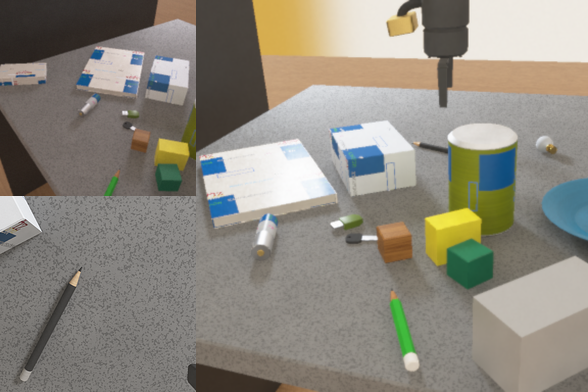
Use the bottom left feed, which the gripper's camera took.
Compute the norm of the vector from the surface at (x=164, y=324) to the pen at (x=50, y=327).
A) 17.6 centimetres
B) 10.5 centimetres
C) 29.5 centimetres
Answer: B) 10.5 centimetres
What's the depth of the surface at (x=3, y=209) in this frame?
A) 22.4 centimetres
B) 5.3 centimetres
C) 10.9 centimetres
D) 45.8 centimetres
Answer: C) 10.9 centimetres
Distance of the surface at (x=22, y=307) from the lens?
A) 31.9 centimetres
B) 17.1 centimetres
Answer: B) 17.1 centimetres
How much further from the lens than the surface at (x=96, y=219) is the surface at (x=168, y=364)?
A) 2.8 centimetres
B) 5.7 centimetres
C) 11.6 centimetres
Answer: A) 2.8 centimetres
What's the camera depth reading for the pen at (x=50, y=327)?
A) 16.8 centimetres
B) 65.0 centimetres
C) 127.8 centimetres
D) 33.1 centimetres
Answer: A) 16.8 centimetres
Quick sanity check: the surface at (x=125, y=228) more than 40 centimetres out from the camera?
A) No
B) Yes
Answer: A) No
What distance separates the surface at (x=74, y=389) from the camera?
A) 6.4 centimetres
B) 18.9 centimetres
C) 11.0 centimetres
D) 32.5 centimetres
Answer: B) 18.9 centimetres
